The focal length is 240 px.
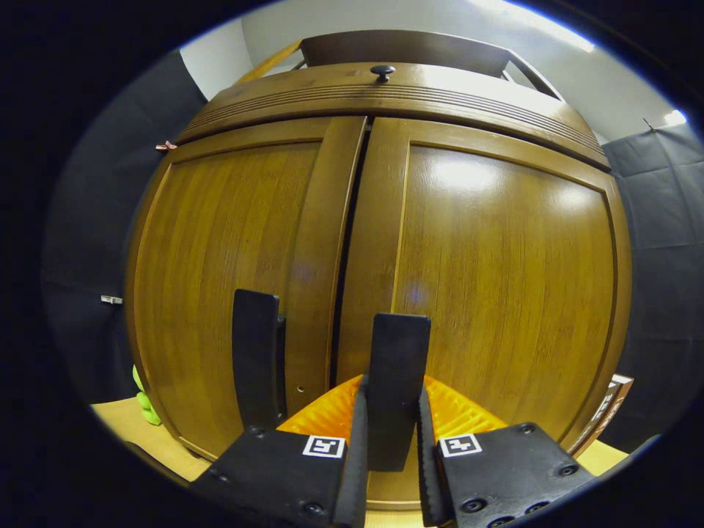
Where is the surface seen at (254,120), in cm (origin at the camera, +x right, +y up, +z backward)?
(-11.6, 17.7, -19.8)

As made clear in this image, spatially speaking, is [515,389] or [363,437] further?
[515,389]

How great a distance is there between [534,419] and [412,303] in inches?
6.87

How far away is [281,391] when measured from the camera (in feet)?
0.489

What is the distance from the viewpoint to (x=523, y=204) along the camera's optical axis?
144 mm

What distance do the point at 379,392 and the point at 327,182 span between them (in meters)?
0.166

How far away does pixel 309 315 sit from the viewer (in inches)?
6.36

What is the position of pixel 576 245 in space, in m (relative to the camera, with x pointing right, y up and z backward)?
(0.187, 0.020, -0.130)

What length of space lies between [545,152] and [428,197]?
146mm

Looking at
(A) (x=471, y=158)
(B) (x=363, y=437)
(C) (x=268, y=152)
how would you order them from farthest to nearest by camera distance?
(C) (x=268, y=152) > (A) (x=471, y=158) > (B) (x=363, y=437)

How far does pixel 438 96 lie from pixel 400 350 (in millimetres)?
262

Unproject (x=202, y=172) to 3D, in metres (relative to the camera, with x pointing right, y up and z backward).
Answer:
(-0.163, 0.108, -0.196)

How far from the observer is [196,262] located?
0.592ft

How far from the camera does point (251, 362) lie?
0.410ft

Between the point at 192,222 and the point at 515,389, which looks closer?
the point at 515,389

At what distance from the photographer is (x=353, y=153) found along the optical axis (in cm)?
17.4

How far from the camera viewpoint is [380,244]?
0.157 metres

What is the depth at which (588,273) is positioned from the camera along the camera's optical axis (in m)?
0.124

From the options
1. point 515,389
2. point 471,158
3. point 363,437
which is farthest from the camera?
point 471,158

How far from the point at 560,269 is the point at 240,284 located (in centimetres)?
25.5

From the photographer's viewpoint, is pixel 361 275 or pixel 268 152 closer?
pixel 361 275

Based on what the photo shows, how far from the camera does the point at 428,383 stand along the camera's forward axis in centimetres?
11.3

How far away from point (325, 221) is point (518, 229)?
0.479ft
